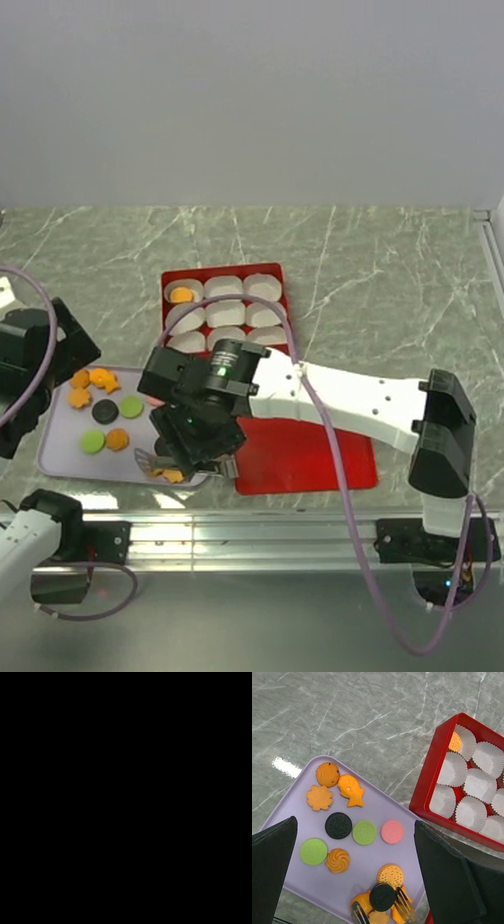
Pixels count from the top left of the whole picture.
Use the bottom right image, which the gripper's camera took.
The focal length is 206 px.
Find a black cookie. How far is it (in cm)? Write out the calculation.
Position in the image: (383, 897)
Opposite edges: (376, 910), (389, 884)
Apparent size = √((389 - 376)² + (910 - 884)²) = 29 px
Physical size ≈ 4.7 cm
Distance = focal length × physical size / apparent size = 206 × 4.7 / 29 = 33.4 cm
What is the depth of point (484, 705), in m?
0.47
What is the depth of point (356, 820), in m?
0.37
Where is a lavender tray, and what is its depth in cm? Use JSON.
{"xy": [296, 810], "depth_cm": 34.0}
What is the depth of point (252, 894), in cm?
9.1
